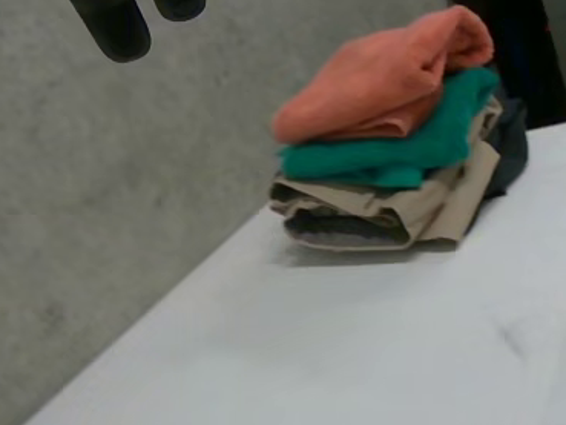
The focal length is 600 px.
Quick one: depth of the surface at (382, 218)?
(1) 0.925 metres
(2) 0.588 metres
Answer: (2) 0.588 metres
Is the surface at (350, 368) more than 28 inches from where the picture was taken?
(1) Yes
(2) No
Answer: (2) No
